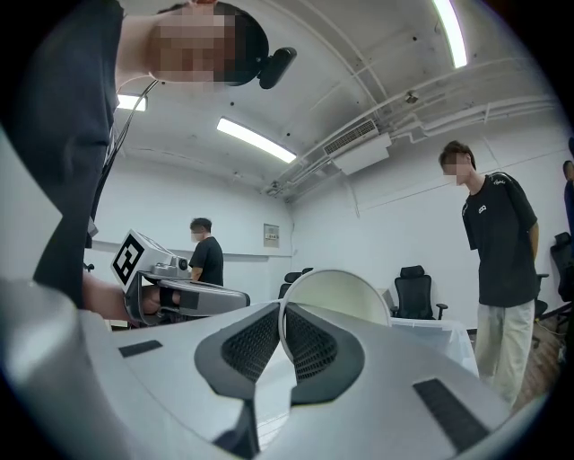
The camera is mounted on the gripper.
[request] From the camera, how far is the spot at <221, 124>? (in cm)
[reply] About 134 centimeters
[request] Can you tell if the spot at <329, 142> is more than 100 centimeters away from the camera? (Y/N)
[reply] Y
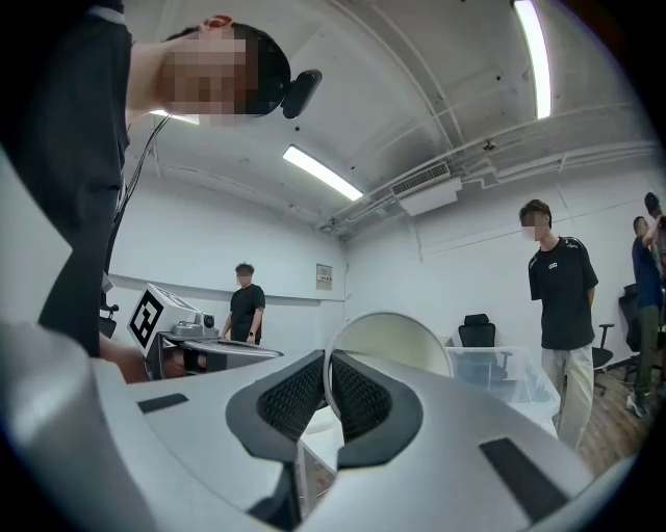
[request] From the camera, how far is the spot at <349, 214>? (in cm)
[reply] About 323 centimeters
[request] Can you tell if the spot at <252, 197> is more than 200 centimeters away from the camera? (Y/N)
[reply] Y
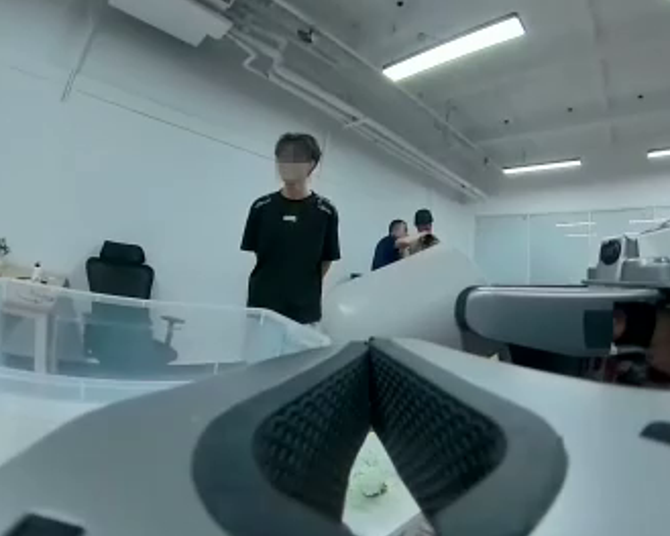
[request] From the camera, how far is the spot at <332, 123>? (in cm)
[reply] About 362 centimeters
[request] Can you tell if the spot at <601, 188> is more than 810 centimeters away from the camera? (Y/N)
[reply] N
